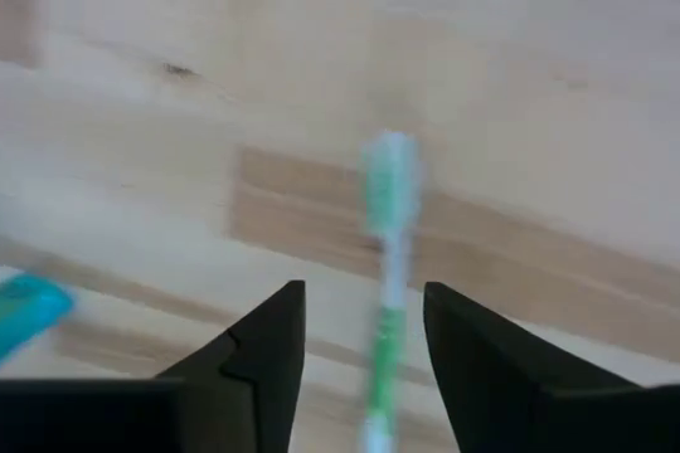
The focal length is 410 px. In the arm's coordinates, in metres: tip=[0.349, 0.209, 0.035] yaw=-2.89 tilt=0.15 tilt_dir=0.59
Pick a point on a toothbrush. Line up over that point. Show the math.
Toothbrush: at (392, 159)
Where the gripper would land: (373, 228)
Gap right in the image ≈ 0.005 m
Gap up in the image ≈ 0.027 m
Image right, in the arm's axes = (cos(yaw), sin(yaw)) = (cos(-2.89), sin(-2.89)) = (-0.969, -0.249)
Image up, in the arm's axes = (-sin(yaw), cos(yaw)) = (0.249, -0.969)
Move = gap right × image right + gap up × image up = 0.005 × (-0.969, -0.249) + 0.027 × (0.249, -0.969) = (0.002, -0.027) m
Target = tip + move = (0.349, 0.209) + (0.002, -0.027) = (0.351, 0.182) m
Length of the move = √(0.002² + (-0.027)²) = 0.027 m
Lined up to begin with (within 0.02 m)? 0.027 ≥ 0.02, so no
